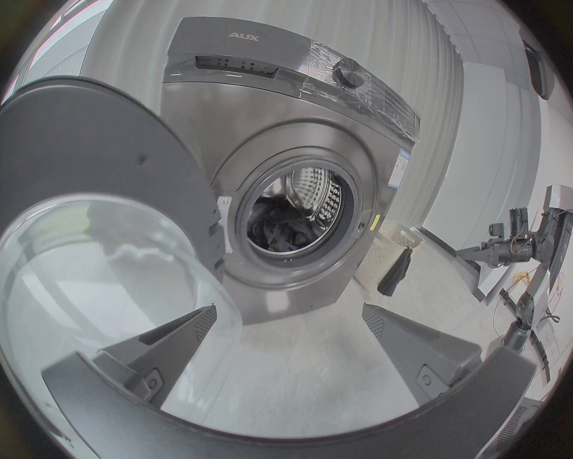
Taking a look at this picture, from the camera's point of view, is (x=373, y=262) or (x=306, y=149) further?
(x=373, y=262)

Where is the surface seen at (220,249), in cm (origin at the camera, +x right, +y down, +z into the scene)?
(-11.5, 3.7, 26.1)

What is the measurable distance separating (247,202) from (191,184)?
134 millimetres

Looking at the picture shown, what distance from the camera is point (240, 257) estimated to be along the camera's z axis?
1.164 ft

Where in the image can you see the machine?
[287, 178]

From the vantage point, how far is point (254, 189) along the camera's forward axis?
10.88 inches

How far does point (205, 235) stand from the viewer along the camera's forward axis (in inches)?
8.28

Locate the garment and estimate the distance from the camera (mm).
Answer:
[396, 272], 652 mm

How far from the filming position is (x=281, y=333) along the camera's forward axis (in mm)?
555

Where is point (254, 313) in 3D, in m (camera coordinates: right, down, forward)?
(-0.111, 0.295, 0.500)

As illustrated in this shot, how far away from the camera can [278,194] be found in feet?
1.985

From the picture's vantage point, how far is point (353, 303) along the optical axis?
737mm

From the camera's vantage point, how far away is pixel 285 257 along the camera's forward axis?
483mm

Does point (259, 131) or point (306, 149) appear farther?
point (306, 149)

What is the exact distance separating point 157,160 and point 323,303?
72.2 cm

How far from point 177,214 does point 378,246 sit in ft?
2.749

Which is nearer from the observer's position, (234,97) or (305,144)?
(234,97)

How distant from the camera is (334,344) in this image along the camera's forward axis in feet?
1.748

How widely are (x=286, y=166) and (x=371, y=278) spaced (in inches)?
31.71
